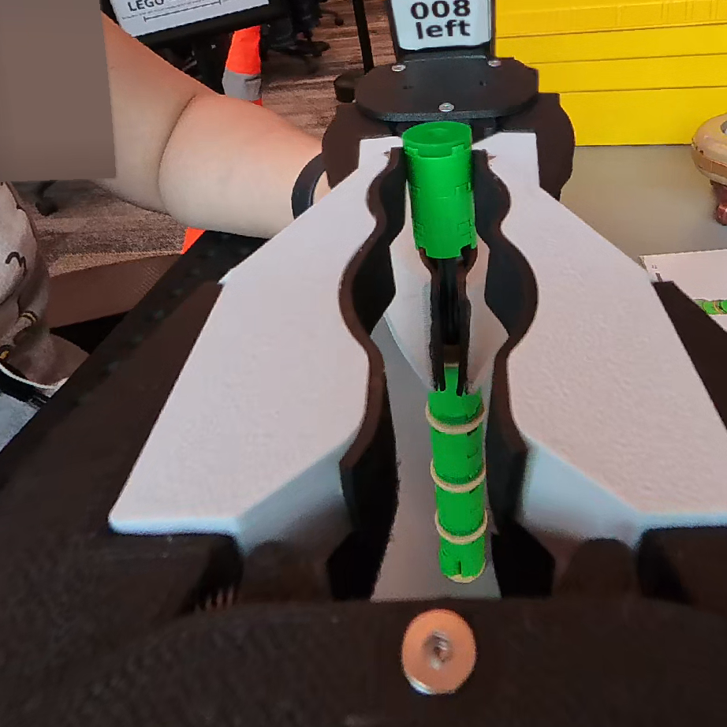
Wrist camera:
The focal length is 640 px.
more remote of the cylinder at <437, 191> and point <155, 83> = point <155, 83>
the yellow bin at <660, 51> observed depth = 40.7 centimeters
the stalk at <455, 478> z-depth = 18.8 centimeters
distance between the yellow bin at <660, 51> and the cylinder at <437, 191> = 39.1 centimeters
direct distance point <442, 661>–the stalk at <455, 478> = 13.0 centimeters
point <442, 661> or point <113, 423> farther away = point <113, 423>
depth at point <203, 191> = 41.5 centimeters
